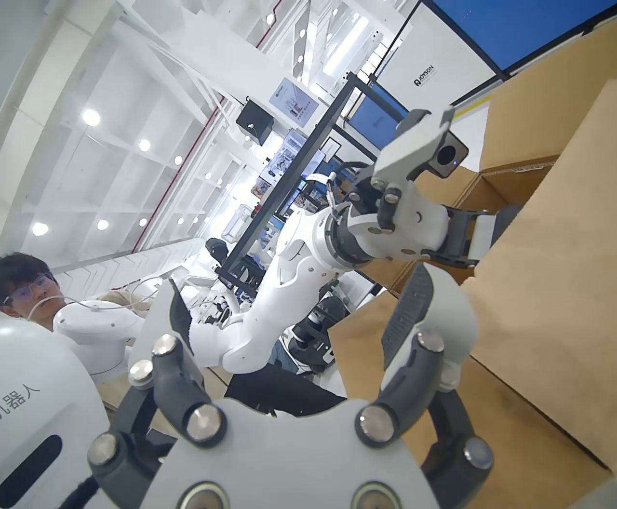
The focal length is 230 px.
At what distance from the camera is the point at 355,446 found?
0.188 feet

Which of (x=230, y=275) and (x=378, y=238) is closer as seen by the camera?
(x=378, y=238)

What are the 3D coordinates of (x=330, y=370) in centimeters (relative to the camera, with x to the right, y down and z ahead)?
(21.4, 80.7, 164.6)

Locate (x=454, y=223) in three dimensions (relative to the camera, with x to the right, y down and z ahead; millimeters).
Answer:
(126, -25, 186)

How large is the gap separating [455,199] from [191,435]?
0.421m

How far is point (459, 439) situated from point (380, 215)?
0.119 meters

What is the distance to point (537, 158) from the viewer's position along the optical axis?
249 millimetres

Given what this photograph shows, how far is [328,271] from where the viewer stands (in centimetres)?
28.9

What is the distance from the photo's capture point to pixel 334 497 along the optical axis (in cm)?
5.1

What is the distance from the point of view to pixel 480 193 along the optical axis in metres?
0.342

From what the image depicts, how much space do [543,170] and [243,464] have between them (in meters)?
0.384

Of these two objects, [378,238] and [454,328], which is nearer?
[454,328]

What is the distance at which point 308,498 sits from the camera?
0.051 meters

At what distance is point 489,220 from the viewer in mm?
174

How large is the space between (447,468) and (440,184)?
41.4 centimetres

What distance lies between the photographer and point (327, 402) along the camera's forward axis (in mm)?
909

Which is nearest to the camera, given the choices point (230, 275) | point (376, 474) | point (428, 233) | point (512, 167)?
point (376, 474)

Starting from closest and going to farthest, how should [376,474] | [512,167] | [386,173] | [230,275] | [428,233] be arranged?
[376,474] → [386,173] → [428,233] → [512,167] → [230,275]

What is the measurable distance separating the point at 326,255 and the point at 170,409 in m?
0.216

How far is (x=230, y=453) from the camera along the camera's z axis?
57mm

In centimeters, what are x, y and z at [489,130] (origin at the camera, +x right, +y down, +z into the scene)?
(27.7, -18.3, 32.0)

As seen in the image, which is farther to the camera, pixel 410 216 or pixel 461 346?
pixel 410 216

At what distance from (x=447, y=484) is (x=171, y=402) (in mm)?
77
